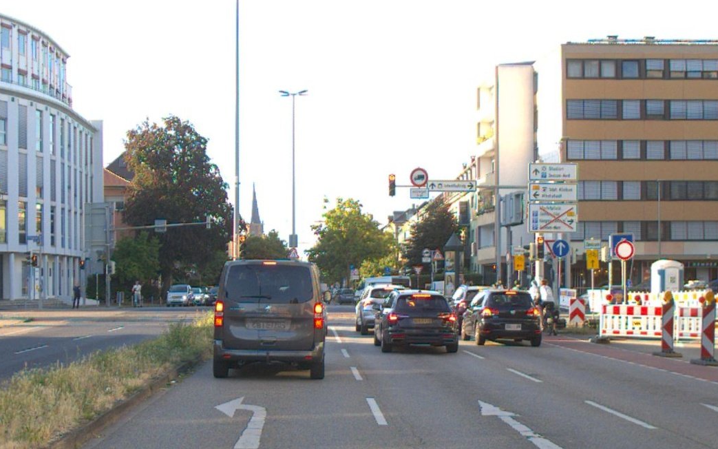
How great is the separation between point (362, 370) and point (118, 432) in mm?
9086

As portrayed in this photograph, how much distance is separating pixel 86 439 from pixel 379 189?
1342 inches

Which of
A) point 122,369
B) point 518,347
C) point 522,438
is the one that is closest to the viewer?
point 522,438

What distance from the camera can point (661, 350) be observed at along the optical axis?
2675 cm

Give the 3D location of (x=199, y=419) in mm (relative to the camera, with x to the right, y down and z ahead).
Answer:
(-1828, 2128, 12611)

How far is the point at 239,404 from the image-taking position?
14183 mm

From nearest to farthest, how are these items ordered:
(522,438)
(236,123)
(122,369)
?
(522,438)
(122,369)
(236,123)

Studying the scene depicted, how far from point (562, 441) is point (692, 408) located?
4026 millimetres

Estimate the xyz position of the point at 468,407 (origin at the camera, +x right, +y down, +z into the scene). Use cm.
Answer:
(139, 223, 1418)

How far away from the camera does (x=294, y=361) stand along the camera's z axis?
690 inches

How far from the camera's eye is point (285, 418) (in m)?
12.7

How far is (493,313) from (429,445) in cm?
1932

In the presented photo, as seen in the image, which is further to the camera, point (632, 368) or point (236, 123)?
point (236, 123)

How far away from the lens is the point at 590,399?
15.3 meters

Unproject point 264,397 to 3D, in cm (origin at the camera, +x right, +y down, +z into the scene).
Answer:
(-130, 226, 1518)

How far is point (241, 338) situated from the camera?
17551 millimetres

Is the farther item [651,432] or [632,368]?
[632,368]

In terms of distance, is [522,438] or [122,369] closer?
[522,438]

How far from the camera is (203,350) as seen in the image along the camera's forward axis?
22878 mm

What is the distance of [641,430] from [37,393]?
654 cm

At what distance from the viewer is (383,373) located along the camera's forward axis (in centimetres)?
1963

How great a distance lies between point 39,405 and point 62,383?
8.48 ft

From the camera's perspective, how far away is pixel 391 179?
4408 centimetres
